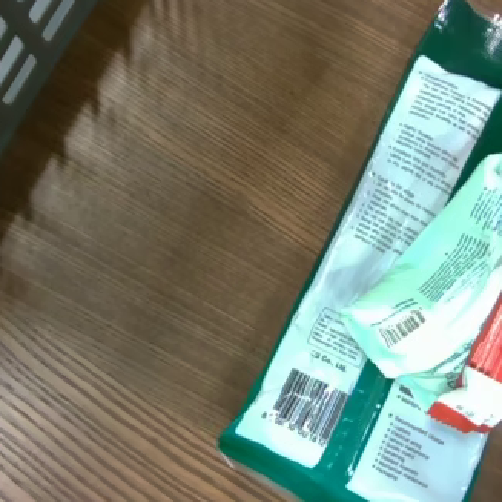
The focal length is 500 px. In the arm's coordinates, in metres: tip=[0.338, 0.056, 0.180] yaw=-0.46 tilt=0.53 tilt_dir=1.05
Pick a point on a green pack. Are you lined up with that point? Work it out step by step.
Green pack: at (333, 433)
Going straight down, the gripper lands at: (235, 310)
Gap right in the image ≈ 0.054 m
Gap up in the image ≈ -0.065 m
Image right, in the arm's axes = (cos(yaw), sin(yaw)) = (cos(-0.46), sin(-0.46)) = (0.896, -0.444)
Image up, in the arm's axes = (-sin(yaw), cos(yaw)) = (0.444, 0.896)
Move = gap right · image right + gap up · image up = 0.054 · (0.896, -0.444) + (-0.065) · (0.444, 0.896) = (0.020, -0.082) m
Target = tip + move = (0.338, 0.056) + (0.020, -0.082) = (0.358, -0.026) m
Length of the move = √(0.020² + (-0.082)²) = 0.084 m
Lined up (within 0.02 m)? 0.084 ≥ 0.02, so no
